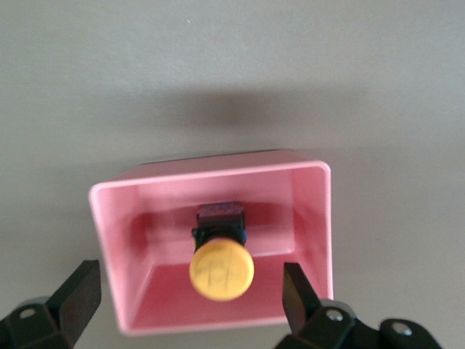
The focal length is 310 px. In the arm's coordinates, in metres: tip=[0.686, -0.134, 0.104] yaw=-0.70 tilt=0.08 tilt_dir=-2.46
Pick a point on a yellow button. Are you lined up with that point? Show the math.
Yellow button: at (223, 264)
Where the gripper would land: (200, 227)
Error right in the image ≈ 0.016 m
Error up in the image ≈ -0.009 m
Image right, in the arm's axes = (cos(yaw), sin(yaw)) = (cos(-0.70), sin(-0.70)) = (0.765, -0.644)
Image up, in the arm's axes = (-sin(yaw), cos(yaw)) = (0.644, 0.765)
Move = error right * image right + error up * image up = 0.016 * (0.765, -0.644) + (-0.009) * (0.644, 0.765) = (0.006, -0.017) m
New position = tip + move = (0.686, -0.134) + (0.006, -0.017) = (0.692, -0.151) m
Length of the move = sqrt(0.006^2 + (-0.017)^2) = 0.018 m
Lined up (within 0.02 m)? 0.018 < 0.02, so yes
